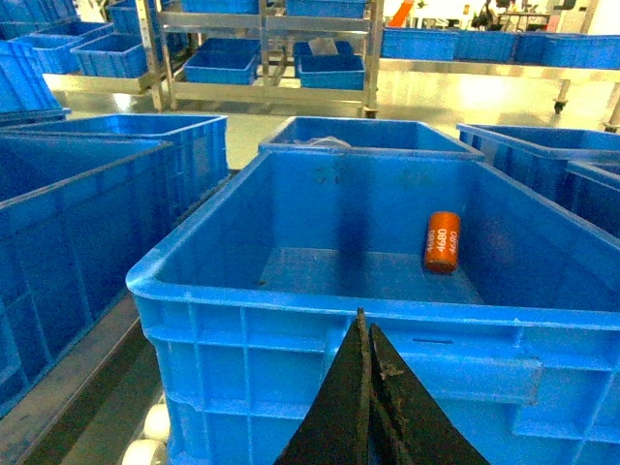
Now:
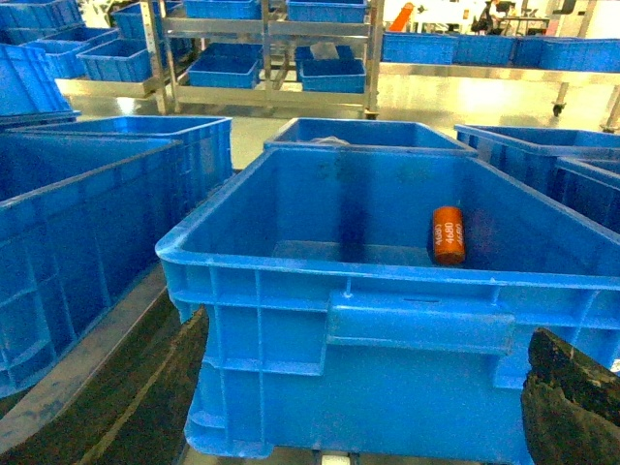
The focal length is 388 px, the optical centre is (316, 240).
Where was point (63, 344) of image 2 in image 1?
[36, 369]
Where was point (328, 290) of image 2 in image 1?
[325, 327]
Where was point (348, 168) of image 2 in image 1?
[347, 171]
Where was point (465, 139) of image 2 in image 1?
[468, 139]
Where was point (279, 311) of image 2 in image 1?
[268, 350]
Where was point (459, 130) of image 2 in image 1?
[462, 129]
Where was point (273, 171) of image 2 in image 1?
[268, 176]
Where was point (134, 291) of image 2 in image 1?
[118, 305]
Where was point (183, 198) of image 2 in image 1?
[174, 201]
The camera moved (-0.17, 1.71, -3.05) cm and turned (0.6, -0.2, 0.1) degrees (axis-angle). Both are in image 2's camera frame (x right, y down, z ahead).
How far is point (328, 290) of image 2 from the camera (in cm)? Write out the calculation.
In image 1: (325, 327)
Lens distortion: small
Without the rotation = (325, 327) rotated by (-0.6, 0.2, -0.1) degrees = (327, 331)
Shift in y = 331 − 290 = 41 px
Pixels from centre = 331 − 240 = 91 px
Depth = (focal length × move down − pixels from centre × move ahead) ÷ shift = (388 × 1.71 − 91 × (-3.05)) ÷ 41 = (663.48 − (-277.55)) ÷ 41 = 941.03 ÷ 41 = 23.0 cm
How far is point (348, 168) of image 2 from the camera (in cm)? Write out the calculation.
In image 1: (347, 171)
Lens distortion: small
Without the rotation = (347, 171) rotated by (-0.6, 0.2, -0.1) degrees = (348, 175)
Shift in y = 175 − 168 = 7 px, too small to triangulate
Estimated depth ≈ 60.8 cm
